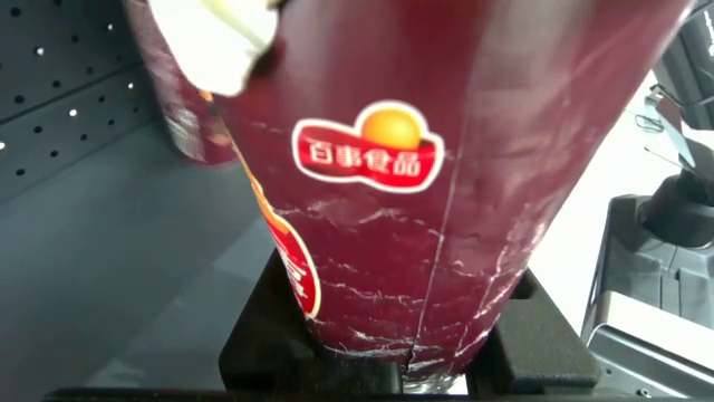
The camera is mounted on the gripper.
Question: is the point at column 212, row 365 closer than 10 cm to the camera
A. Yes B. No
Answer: B.

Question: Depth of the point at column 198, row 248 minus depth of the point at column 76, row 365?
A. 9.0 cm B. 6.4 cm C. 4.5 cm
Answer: B.

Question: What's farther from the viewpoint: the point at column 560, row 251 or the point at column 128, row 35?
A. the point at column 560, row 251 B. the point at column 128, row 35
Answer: A.

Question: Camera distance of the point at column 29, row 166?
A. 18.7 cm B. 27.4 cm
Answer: B.

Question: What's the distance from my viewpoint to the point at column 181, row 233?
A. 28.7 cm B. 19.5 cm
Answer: A.

